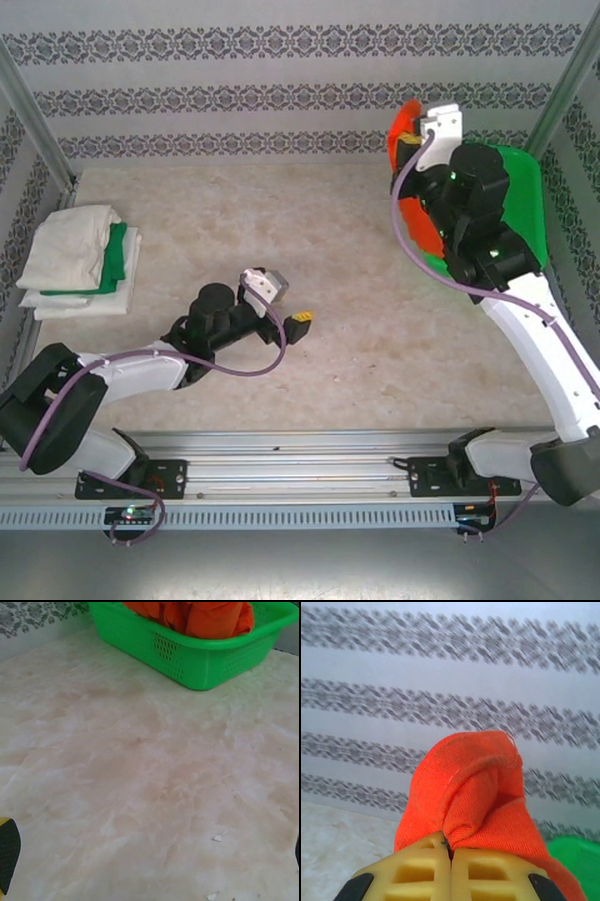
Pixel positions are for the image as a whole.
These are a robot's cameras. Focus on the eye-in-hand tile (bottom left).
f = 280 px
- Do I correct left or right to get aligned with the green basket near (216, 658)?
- Right.
